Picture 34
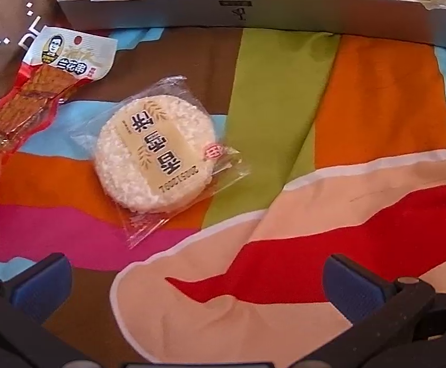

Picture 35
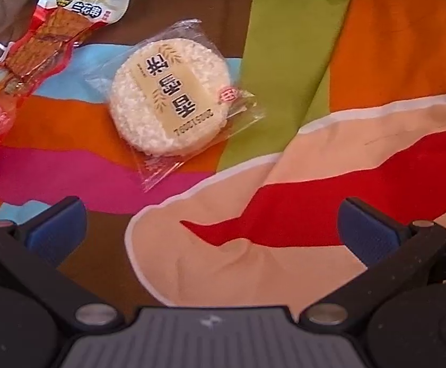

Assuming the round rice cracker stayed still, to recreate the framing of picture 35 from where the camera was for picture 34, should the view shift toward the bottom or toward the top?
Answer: toward the bottom
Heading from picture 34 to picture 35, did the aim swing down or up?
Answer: down
